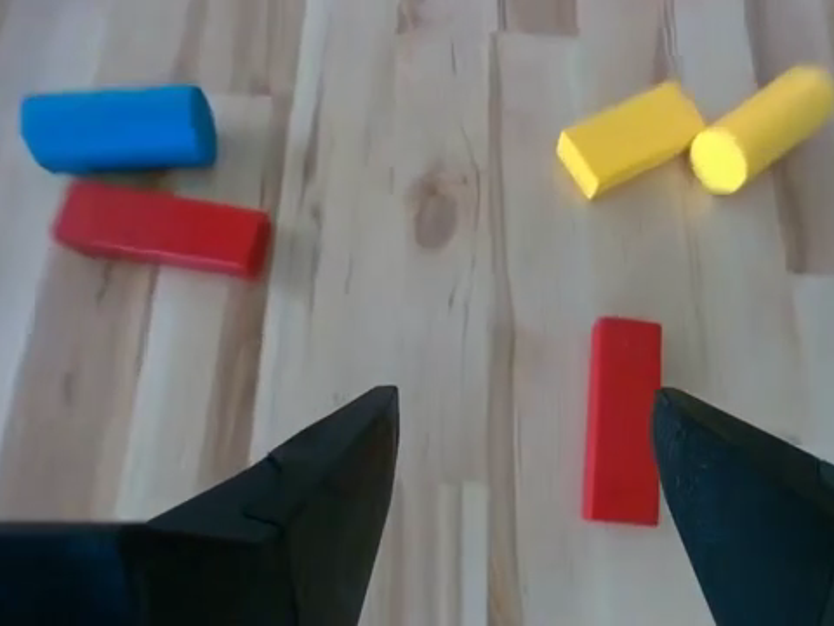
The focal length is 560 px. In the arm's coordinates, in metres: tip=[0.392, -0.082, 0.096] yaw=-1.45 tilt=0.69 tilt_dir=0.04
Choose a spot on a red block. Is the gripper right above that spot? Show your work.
Red block: at (122, 223)
Spot straight below the gripper: (492, 464)
Error right in the picture ≈ -0.144 m
Error up in the picture ≈ 0.088 m
Picture right, in the arm's axes = (cos(yaw), sin(yaw)) = (cos(-1.45), sin(-1.45)) = (0.121, -0.993)
Picture up, in the arm's axes = (-sin(yaw), cos(yaw)) = (0.993, 0.121)
Move = error right × picture right + error up × picture up = -0.144 × (0.121, -0.993) + 0.088 × (0.993, 0.121) = (0.070, 0.154) m
New position = tip + move = (0.392, -0.082) + (0.070, 0.154) = (0.462, 0.072) m
Length of the move = √(0.070² + 0.154²) = 0.169 m
Lined up (within 0.02 m)? 0.169 ≥ 0.02, so no
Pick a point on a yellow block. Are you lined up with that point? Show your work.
Yellow block: at (640, 133)
Spot straight below the gripper: (492, 464)
Error right in the picture ≈ 0.065 m
Error up in the picture ≈ 0.139 m
Picture right, in the arm's axes = (cos(yaw), sin(yaw)) = (cos(-1.45), sin(-1.45)) = (0.121, -0.993)
Picture up, in the arm's axes = (-sin(yaw), cos(yaw)) = (0.993, 0.121)
Move = error right × picture right + error up × picture up = 0.065 × (0.121, -0.993) + 0.139 × (0.993, 0.121) = (0.146, -0.048) m
New position = tip + move = (0.392, -0.082) + (0.146, -0.048) = (0.538, -0.130) m
Length of the move = √(0.146² + (-0.048)²) = 0.154 m
Lined up (within 0.02 m)? 0.154 ≥ 0.02, so no
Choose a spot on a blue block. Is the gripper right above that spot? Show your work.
Blue block: at (110, 129)
Spot straight below the gripper: (492, 464)
Error right in the picture ≈ -0.149 m
Error up in the picture ≈ 0.122 m
Picture right, in the arm's axes = (cos(yaw), sin(yaw)) = (cos(-1.45), sin(-1.45)) = (0.121, -0.993)
Picture up, in the arm's axes = (-sin(yaw), cos(yaw)) = (0.993, 0.121)
Move = error right × picture right + error up × picture up = -0.149 × (0.121, -0.993) + 0.122 × (0.993, 0.121) = (0.103, 0.163) m
New position = tip + move = (0.392, -0.082) + (0.103, 0.163) = (0.495, 0.081) m
Length of the move = √(0.103² + 0.163²) = 0.193 m
Lined up (within 0.02 m)? 0.193 ≥ 0.02, so no
